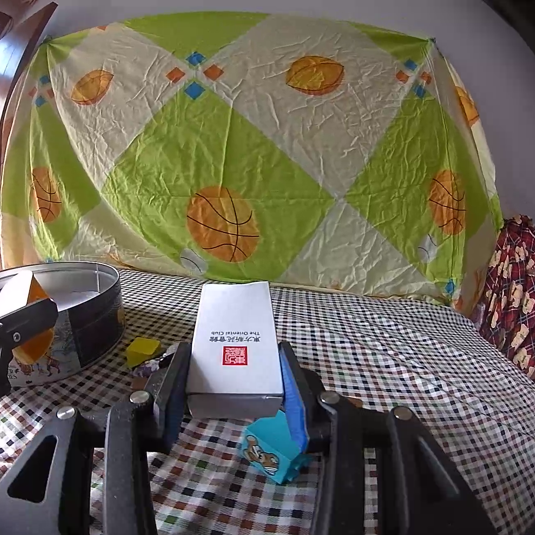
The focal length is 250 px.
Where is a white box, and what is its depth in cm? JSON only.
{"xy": [235, 377], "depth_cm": 10.0}
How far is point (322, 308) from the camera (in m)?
0.45
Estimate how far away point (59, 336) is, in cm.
18.7
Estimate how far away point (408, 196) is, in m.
0.44
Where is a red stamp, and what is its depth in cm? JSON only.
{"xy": [235, 355], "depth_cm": 10.9}
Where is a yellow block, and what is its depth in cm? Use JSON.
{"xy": [141, 350], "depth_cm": 23.2}
